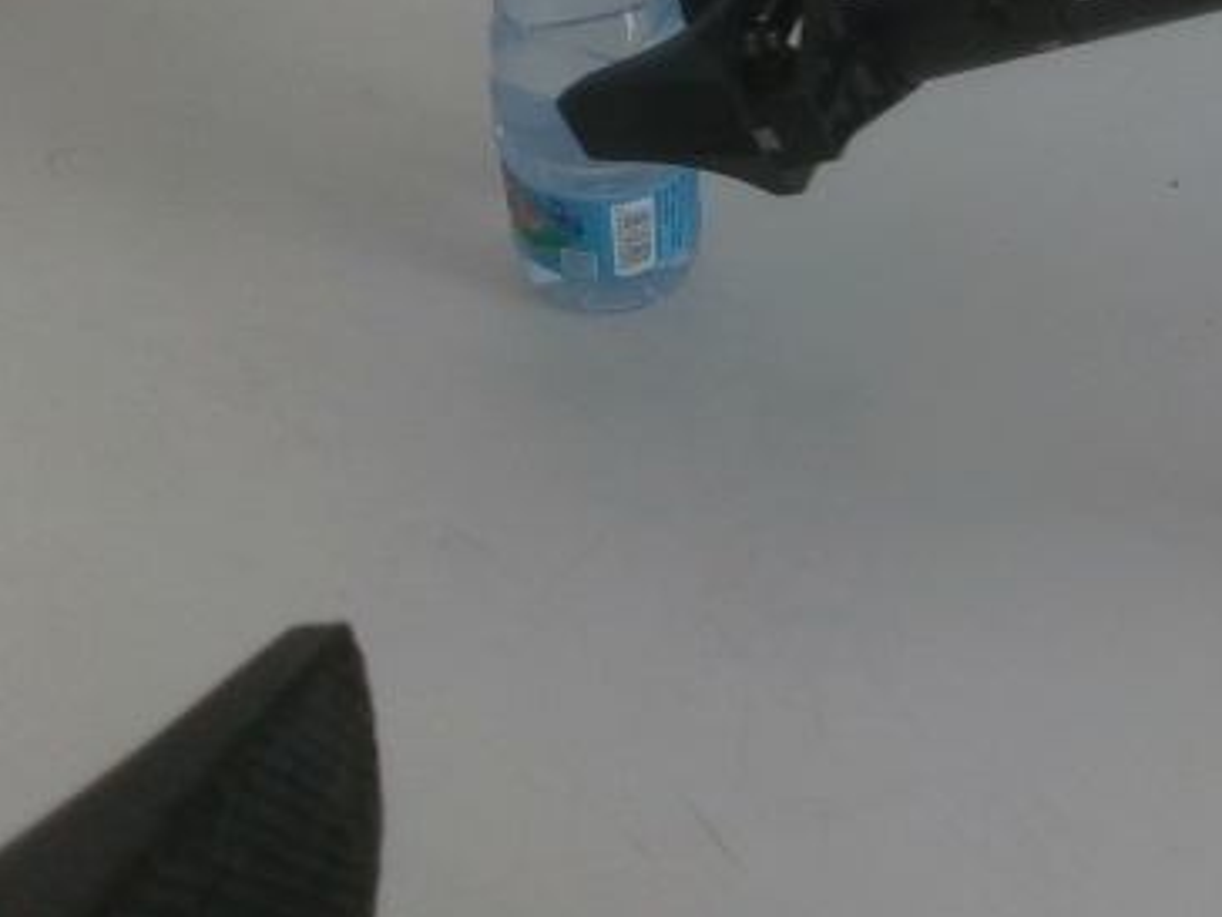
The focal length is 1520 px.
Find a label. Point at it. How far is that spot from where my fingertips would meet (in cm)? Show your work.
Where the fingertips would meet: pixel (853, 719), depth: about 11.9 cm
Label: pixel (589, 236), depth: about 48.4 cm
Forward = object depth - fingertip depth = 48.4 - 11.9 = 36.5 cm
Right of the fingertips: about -7.2 cm
Down from the fingertips: about -5.9 cm
Straight-line distance = sqrt(forward^2 + right^2 + down^2) = sqrt(36.5^2 + (-7.2)^2 + (-5.9)^2) = 37.7 cm
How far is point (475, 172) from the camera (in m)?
0.561
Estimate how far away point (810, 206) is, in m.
0.555
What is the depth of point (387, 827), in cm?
40.2
